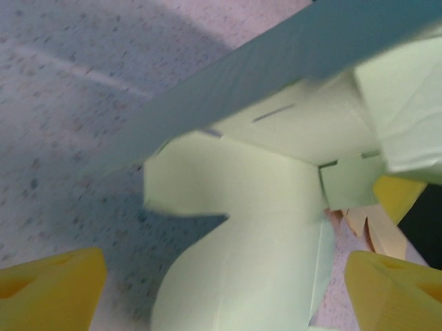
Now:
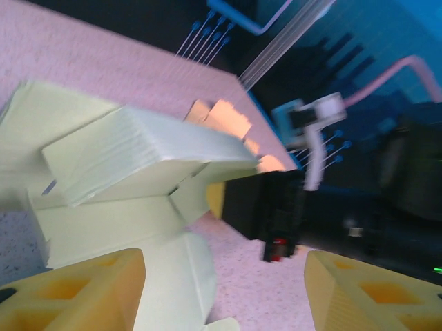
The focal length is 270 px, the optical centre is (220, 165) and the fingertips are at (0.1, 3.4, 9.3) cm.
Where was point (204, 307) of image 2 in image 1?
[312, 309]
